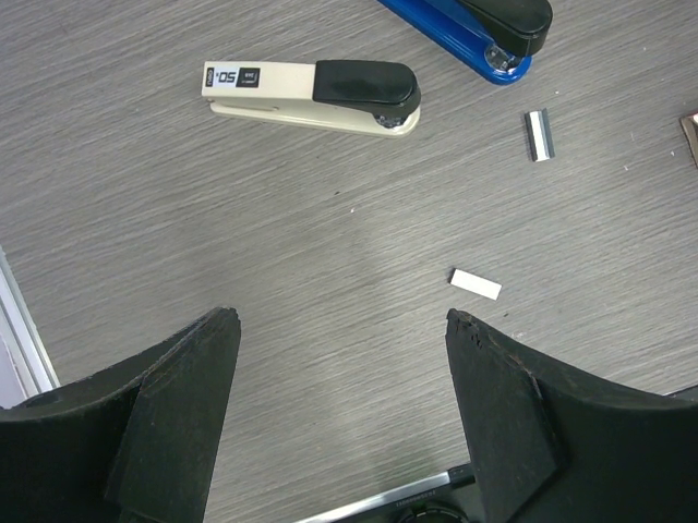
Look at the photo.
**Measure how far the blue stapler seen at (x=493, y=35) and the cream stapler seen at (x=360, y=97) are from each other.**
about 9.4 cm

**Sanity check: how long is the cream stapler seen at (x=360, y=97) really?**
about 14.5 cm

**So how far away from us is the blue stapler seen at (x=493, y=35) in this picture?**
about 26.6 cm

